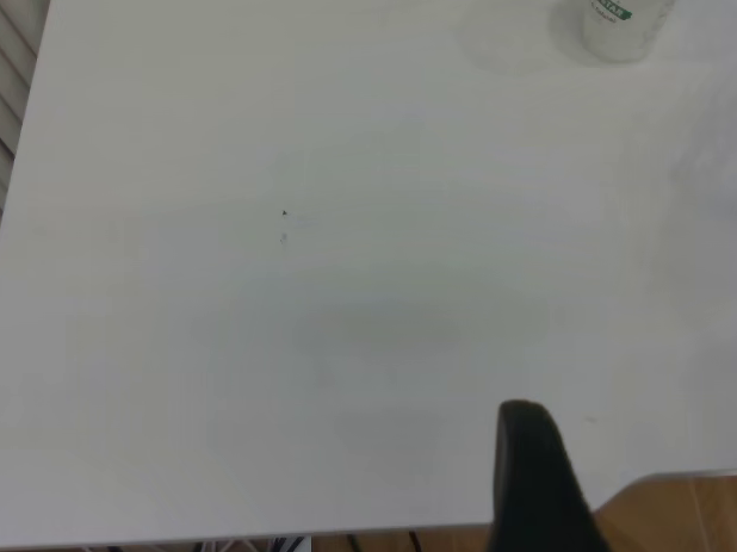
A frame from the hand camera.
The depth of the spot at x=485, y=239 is 21.2 inches.
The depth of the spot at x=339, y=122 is 23.3 inches.
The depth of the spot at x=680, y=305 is 19.9 inches.
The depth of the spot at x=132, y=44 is 25.2 inches.
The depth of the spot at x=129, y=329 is 20.6 inches.
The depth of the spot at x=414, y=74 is 24.0 inches.
